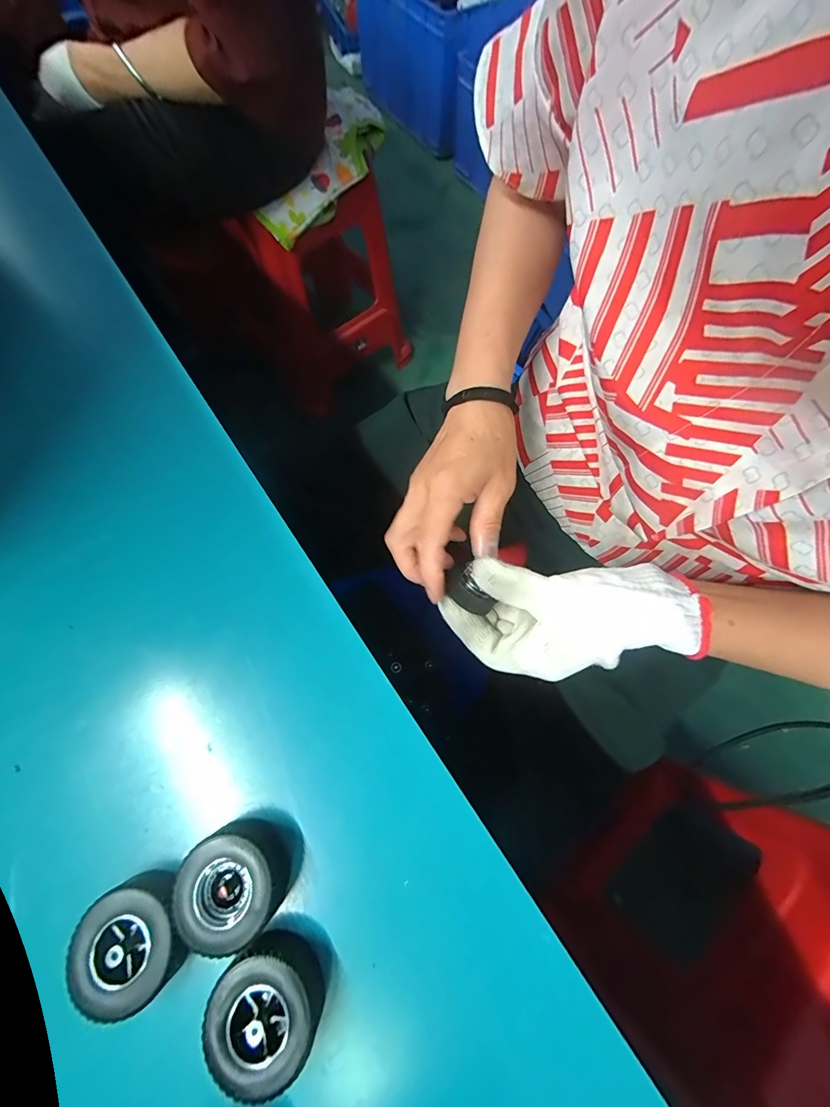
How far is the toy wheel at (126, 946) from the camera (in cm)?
15.0
